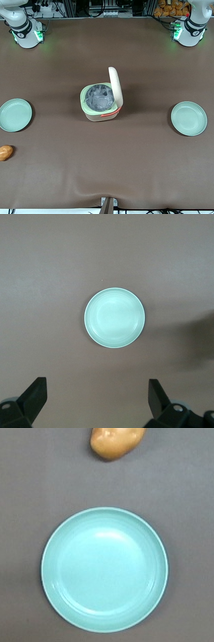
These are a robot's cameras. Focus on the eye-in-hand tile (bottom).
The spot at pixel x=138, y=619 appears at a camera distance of 616mm.
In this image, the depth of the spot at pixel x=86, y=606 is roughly 626mm.
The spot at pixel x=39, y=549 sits 631mm from the camera.
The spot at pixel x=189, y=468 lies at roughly 634mm from the camera.
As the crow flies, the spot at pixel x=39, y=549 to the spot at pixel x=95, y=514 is 108mm.
